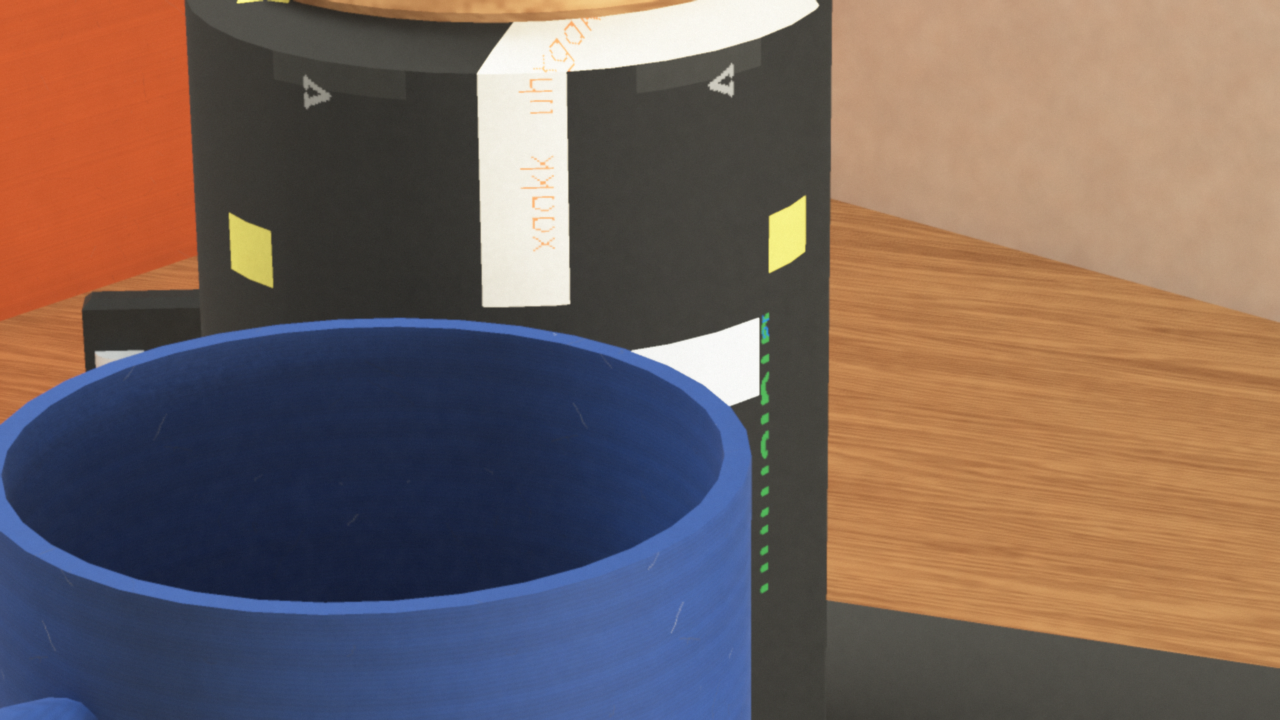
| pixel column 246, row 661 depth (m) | 0.413 |
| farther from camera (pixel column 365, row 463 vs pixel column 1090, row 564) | pixel column 1090, row 564 |
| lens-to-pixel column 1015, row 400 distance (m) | 4.397 |
